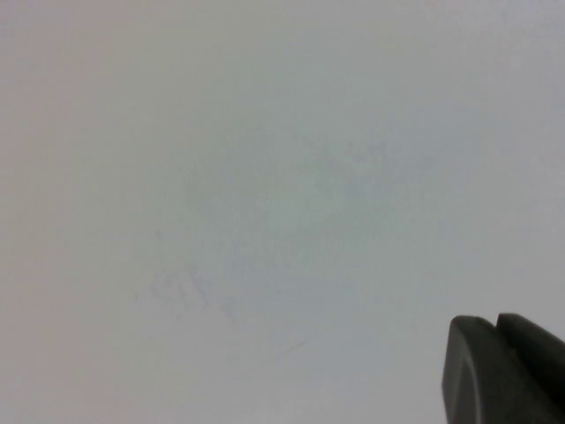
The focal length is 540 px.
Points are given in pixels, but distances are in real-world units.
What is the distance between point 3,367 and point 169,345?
242mm

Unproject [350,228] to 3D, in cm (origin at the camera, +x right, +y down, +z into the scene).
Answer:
(7.0, 1.1, 56.2)

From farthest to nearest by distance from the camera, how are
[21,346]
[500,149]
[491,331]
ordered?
1. [21,346]
2. [500,149]
3. [491,331]

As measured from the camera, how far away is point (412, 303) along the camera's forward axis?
0.59 metres

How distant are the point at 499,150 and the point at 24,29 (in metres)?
0.49

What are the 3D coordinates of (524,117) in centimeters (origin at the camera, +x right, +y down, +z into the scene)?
(21.9, -9.2, 49.5)

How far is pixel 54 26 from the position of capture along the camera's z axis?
54.4 cm

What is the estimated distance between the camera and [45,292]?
66.3cm

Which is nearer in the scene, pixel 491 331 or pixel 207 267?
pixel 491 331

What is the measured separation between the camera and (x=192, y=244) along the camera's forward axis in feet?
1.98

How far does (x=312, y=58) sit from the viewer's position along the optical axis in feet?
1.67

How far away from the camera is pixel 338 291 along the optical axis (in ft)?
1.95

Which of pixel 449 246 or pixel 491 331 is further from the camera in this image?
pixel 449 246

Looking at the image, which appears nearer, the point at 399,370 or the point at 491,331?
the point at 491,331

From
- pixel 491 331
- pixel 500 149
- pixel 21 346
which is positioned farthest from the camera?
pixel 21 346

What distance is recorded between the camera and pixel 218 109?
544mm

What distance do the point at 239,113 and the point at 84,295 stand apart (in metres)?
0.30

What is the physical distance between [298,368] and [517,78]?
39.2 centimetres

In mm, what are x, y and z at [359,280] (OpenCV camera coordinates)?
(82, 68, 584)

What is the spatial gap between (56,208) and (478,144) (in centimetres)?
46.0

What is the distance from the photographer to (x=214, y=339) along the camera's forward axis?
2.115 feet

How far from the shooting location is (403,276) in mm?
576

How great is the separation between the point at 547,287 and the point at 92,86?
50.9 cm
